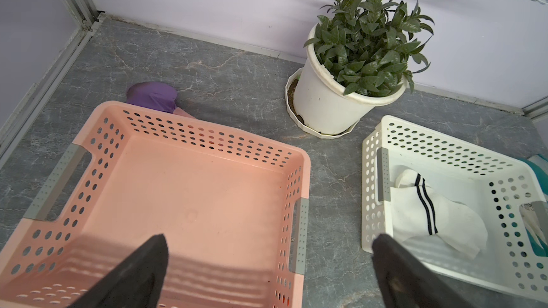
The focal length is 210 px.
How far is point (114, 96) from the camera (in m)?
0.380
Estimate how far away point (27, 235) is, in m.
0.212
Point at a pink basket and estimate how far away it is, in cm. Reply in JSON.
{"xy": [203, 129], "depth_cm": 30.8}
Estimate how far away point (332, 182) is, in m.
0.388
